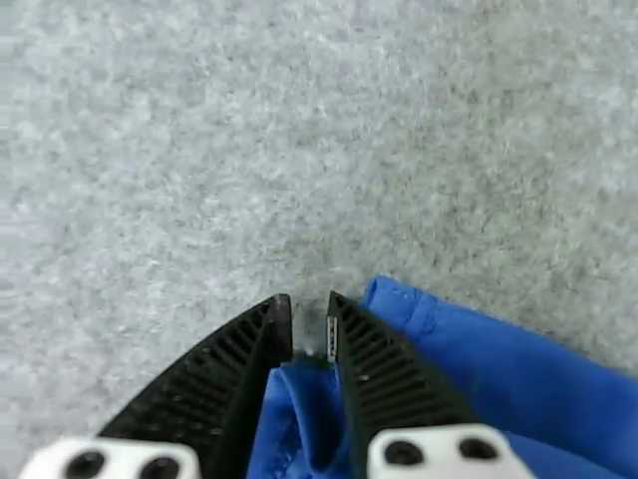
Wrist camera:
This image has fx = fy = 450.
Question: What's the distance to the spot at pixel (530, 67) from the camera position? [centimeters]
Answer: around 13.2 cm

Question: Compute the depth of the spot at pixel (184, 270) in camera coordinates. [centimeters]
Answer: around 13.0 cm

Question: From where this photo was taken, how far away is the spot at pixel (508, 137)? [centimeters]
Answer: around 13.2 cm

